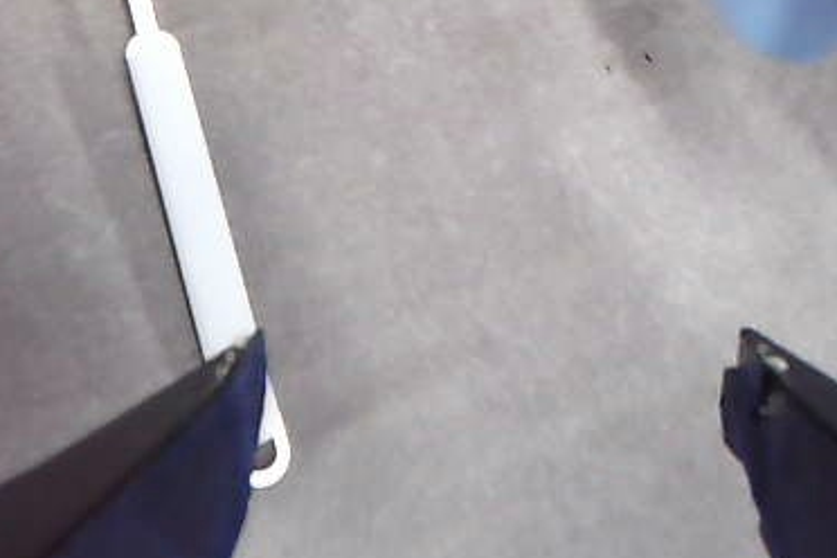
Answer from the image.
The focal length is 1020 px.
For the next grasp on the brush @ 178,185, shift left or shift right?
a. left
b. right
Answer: a.
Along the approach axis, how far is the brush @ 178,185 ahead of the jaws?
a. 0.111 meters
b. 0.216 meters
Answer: b.
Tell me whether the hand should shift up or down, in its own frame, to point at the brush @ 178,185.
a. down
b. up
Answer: a.
